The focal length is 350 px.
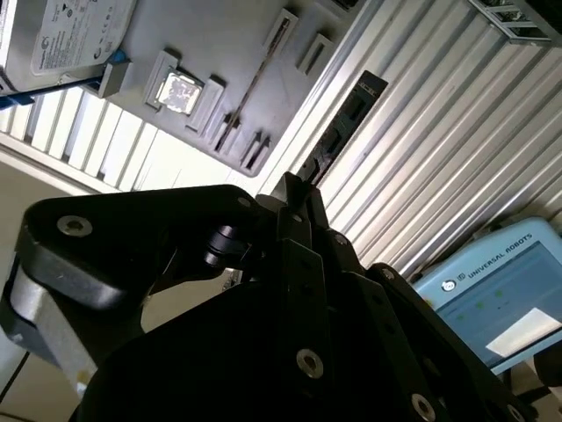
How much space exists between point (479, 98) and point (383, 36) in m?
0.117

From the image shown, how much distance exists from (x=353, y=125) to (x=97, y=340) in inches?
4.45

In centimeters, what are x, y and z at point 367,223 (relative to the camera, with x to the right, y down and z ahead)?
(10.5, 1.6, 41.7)

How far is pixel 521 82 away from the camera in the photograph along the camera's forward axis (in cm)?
33.7

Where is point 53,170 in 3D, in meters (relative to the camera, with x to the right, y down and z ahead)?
(-0.258, -0.046, 0.392)

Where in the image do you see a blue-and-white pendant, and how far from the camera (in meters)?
[500, 291], 0.421 meters

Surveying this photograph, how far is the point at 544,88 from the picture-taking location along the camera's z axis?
0.340 metres

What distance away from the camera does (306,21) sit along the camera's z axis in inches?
12.09

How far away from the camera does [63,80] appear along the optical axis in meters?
0.256

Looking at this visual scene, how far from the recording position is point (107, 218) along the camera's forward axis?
0.260 feet

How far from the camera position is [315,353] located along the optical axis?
2.58 inches

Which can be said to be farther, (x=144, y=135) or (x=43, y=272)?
(x=144, y=135)

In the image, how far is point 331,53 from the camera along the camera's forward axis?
320 mm

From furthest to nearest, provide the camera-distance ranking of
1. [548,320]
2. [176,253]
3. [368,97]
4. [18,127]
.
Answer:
[548,320] > [18,127] > [368,97] > [176,253]

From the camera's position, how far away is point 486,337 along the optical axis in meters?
0.462

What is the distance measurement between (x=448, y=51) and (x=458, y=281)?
255 millimetres

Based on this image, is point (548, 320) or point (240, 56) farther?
point (548, 320)

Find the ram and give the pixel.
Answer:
[342, 123]

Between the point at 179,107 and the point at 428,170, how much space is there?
0.889ft
